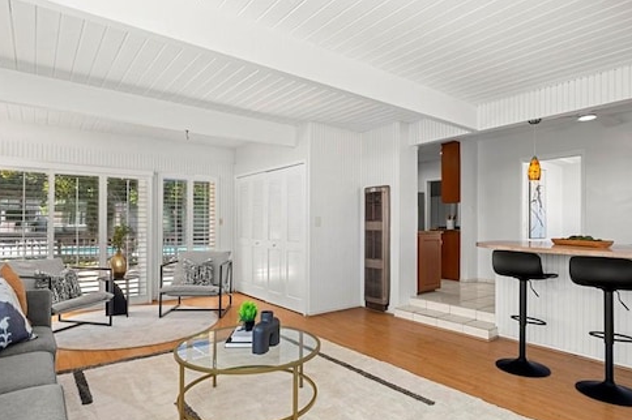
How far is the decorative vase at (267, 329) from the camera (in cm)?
257.8
